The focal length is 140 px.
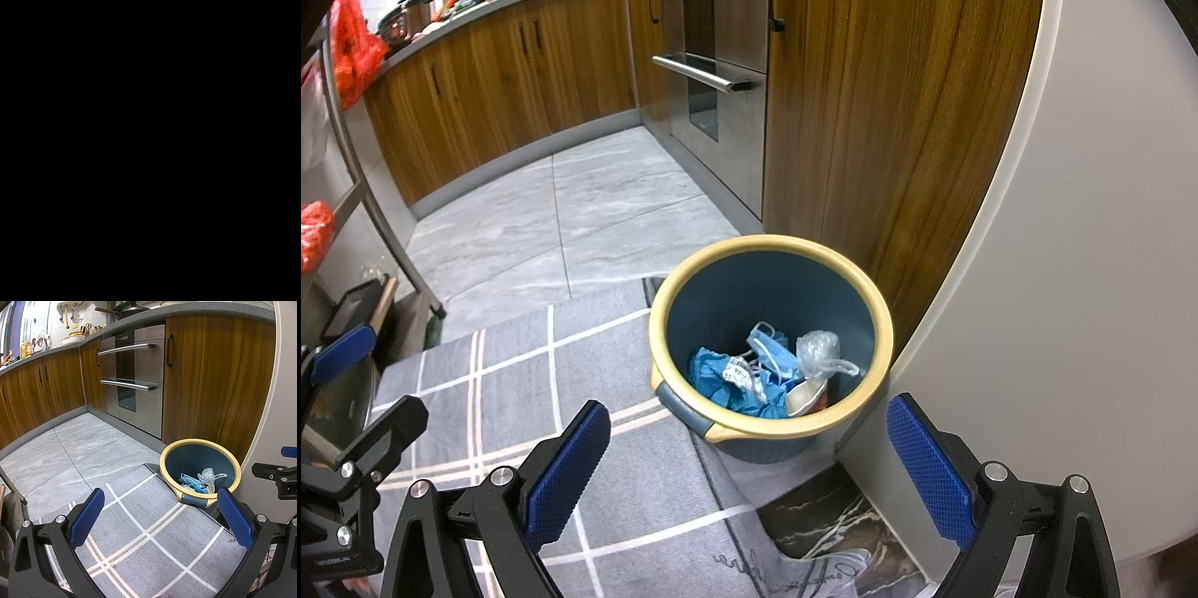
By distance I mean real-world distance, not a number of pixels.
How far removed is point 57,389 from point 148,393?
1.030m

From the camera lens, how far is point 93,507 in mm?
85

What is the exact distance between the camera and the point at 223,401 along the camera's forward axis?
16.92 inches

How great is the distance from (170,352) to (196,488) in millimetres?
544

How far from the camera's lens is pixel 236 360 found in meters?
0.319

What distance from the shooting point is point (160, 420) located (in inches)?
28.17

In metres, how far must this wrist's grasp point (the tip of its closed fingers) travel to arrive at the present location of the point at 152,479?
0.278

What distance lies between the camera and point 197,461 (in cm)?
53.5

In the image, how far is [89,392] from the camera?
1239 millimetres

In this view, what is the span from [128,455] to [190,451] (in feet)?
1.459

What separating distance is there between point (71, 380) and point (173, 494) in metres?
1.420

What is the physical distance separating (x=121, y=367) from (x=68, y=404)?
2.811 feet

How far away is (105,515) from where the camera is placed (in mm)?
315

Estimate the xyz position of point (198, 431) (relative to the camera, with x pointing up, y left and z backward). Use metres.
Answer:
(0.077, -0.213, -0.574)

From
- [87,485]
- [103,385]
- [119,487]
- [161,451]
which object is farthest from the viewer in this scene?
[103,385]

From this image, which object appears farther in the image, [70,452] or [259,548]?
[70,452]

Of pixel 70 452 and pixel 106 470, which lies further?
pixel 70 452

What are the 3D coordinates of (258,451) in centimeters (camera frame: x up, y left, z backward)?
(-0.3, -31.2, -31.0)

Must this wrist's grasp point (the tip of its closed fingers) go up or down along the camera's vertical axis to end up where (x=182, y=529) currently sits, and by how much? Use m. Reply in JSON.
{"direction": "down", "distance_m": 0.147}

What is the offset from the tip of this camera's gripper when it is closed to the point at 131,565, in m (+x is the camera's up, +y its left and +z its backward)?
(-0.202, 0.050, -0.087)

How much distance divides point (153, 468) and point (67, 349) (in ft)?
4.490

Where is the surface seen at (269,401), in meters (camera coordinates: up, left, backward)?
(0.121, -0.296, -0.235)

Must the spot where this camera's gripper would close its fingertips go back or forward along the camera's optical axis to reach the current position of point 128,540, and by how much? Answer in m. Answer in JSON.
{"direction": "forward", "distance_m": 0.135}

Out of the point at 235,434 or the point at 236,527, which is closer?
the point at 236,527

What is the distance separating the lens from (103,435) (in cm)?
106.5

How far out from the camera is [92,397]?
1224mm

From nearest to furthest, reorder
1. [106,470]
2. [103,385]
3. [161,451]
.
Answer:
[106,470] → [161,451] → [103,385]
